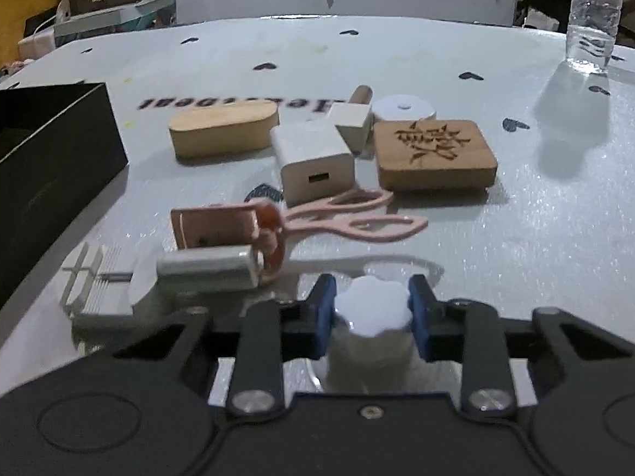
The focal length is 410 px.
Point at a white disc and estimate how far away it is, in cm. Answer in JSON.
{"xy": [402, 106], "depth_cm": 31.8}
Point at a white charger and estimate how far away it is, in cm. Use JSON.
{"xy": [313, 166], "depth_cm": 23.3}
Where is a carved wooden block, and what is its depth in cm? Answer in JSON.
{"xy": [432, 155], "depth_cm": 25.0}
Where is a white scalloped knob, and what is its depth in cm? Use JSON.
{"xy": [373, 310], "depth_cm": 12.2}
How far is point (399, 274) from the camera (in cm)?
19.6
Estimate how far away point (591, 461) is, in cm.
3.8
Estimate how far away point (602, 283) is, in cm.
18.7
